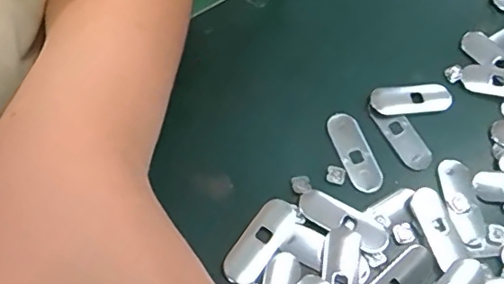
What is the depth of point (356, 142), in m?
0.307
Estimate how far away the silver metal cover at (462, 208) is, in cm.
30.1
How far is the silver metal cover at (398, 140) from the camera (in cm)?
31.8
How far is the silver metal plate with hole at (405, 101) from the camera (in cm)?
32.9
